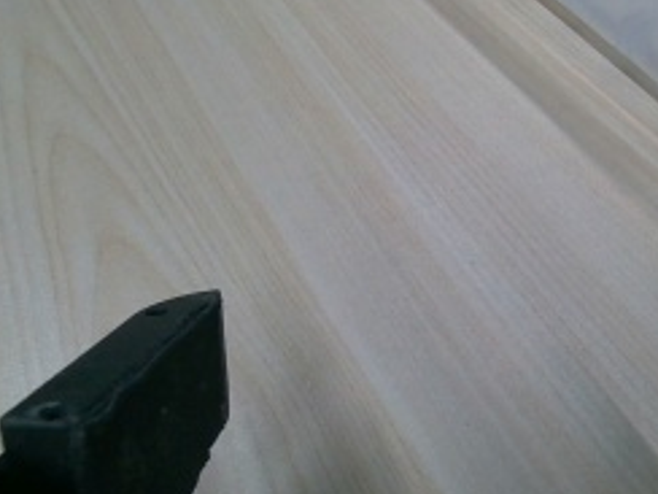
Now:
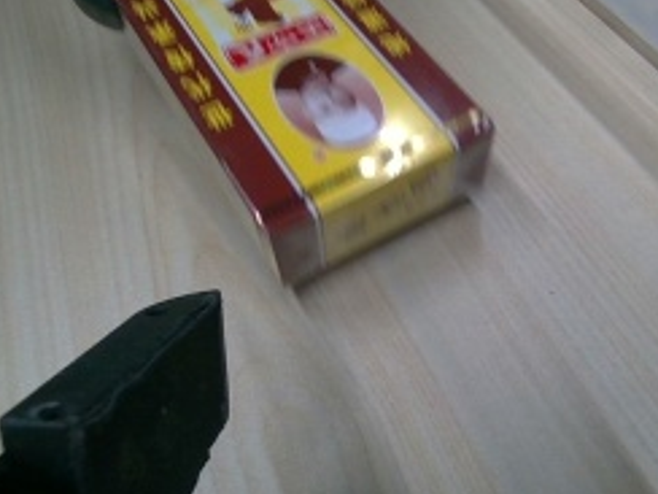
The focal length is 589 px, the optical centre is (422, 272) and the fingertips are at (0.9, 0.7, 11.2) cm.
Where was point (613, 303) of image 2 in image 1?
[535, 269]
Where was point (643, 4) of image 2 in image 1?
out of view
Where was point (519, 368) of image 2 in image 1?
[442, 343]
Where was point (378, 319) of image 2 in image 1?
[295, 303]
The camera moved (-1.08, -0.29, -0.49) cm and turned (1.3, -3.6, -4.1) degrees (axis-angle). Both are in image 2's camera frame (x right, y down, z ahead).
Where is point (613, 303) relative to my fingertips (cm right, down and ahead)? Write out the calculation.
Same point in image 1: (535, 269)
Lens distortion: small
With the camera's turn undone = (535, 269) rotated by (-1.3, 3.6, 4.1) degrees = (573, 292)
Disparity in x = 573 - 613 = -40 px
Pixels from centre = 573 - 422 = 151 px
Depth = (focal length × move right - pixels from centre × move ahead) / disparity = (589 × (-1.08) - 151 × (-0.49)) / (-40) = (-636.12 - (-73.99)) / (-40) = -562.13 / (-40) = 14.1 cm
Right of the camera = (x - centre x) × depth / focal length = (613 - 422) × 14.1 / 589 = 4.6 cm
Down from the camera = (y - centre y) × depth / focal length = (303 - 272) × 14.1 / 589 = 0.7 cm
From the fingertips = (right, down, depth) - fingertips = (4.6, 0.7, 14.1) - (0.9, 0.7, 11.2) = (3.7, 0.0, 2.9) cm
Would the fingertips close on that exact spot? no
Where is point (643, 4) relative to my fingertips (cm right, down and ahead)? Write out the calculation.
Same point in image 1: out of view, so can't triangulate
Depth ≈ 17.8 cm
Right of the camera = (x - centre x) × depth / focal length = (643 - 422) × 17.8 / 589 = 6.7 cm
Down from the camera = (y - centre y) × depth / focal length = (4 - 272) × 17.8 / 589 = -8.1 cm
From the fingertips = (right, down, depth) - fingertips = (6.7, -8.1, 17.8) - (0.9, 0.7, 11.2) = (5.8, -8.8, 6.6) cm
Would the fingertips close on that exact spot? no
